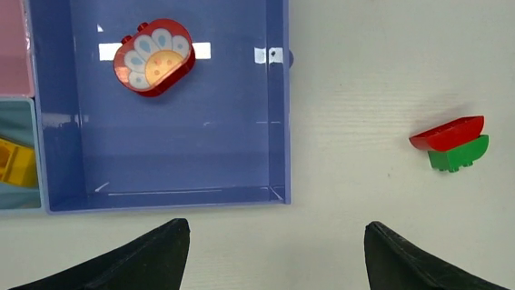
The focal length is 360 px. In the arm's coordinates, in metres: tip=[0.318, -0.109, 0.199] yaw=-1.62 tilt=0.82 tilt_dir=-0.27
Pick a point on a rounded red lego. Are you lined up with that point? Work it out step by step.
Rounded red lego: pixel (152, 59)
Spot straight below the gripper: (242, 194)
Offset right in the picture ≈ -0.066 m
Offset up in the picture ≈ 0.101 m
Picture right, in the arm's axes = (cos(yaw), sin(yaw)) = (cos(-1.62), sin(-1.62)) = (-0.049, -0.999)
Picture up, in the arm's axes = (-sin(yaw), cos(yaw)) = (0.999, -0.049)
Move = offset right × picture right + offset up × picture up = -0.066 × (-0.049, -0.999) + 0.101 × (0.999, -0.049) = (0.104, 0.061) m
Goal = tip + move = (0.318, -0.109) + (0.104, 0.061) = (0.422, -0.048) m
Length of the move = √(0.104² + 0.061²) = 0.121 m
Lined up (within 0.02 m)? 0.121 ≥ 0.02, so no
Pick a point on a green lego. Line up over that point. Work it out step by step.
Green lego: pixel (460, 156)
Spot straight below the gripper: (242, 194)
Offset right in the picture ≈ 0.206 m
Offset up in the picture ≈ 0.029 m
Picture right, in the arm's axes = (cos(yaw), sin(yaw)) = (cos(-1.62), sin(-1.62)) = (-0.049, -0.999)
Picture up, in the arm's axes = (-sin(yaw), cos(yaw)) = (0.999, -0.049)
Move = offset right × picture right + offset up × picture up = 0.206 × (-0.049, -0.999) + 0.029 × (0.999, -0.049) = (0.019, -0.207) m
Goal = tip + move = (0.318, -0.109) + (0.019, -0.207) = (0.337, -0.316) m
Length of the move = √(0.019² + (-0.207)²) = 0.208 m
Lined up to begin with (within 0.02 m)? 0.208 ≥ 0.02, so no
